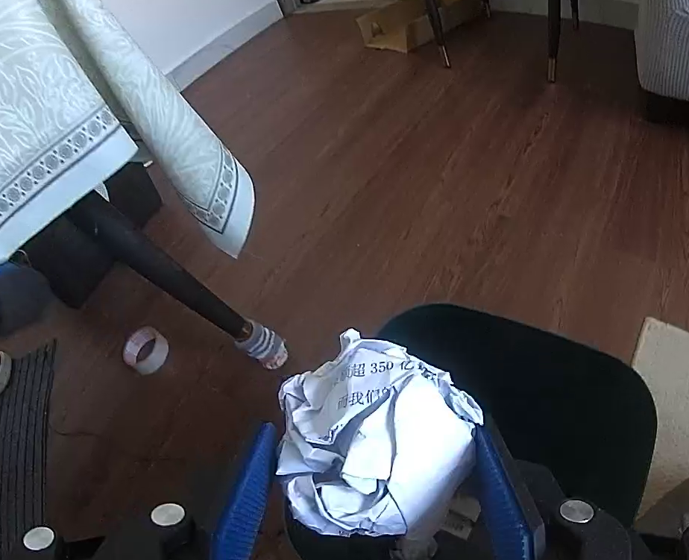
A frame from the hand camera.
Operator: Say the depth of point 355,4. In meters, please.
Robot: 1.699 m or so.
Operator: Say the depth of point 358,142. In meters, please.
Robot: 1.000 m or so.
Operator: Say the depth of point 186,516. In meters, please.
Robot: 0.074 m or so.
Operator: Say the depth of point 623,380. In meters, please.
Robot: 0.271 m or so.
